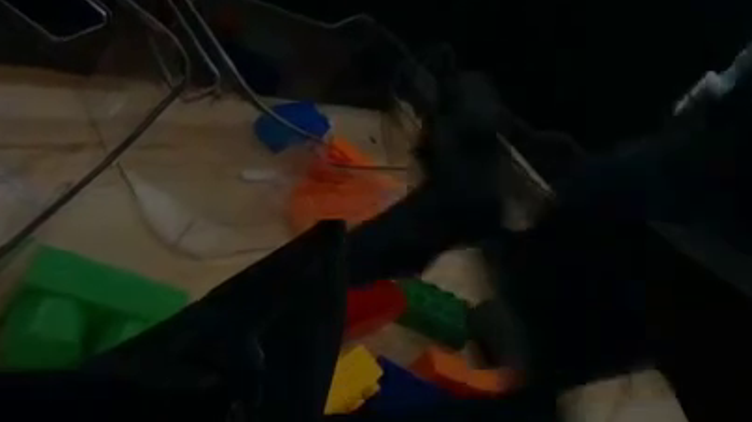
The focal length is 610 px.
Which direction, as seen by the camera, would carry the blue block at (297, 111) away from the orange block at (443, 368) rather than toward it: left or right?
Left.
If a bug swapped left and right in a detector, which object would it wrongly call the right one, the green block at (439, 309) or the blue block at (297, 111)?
The blue block.
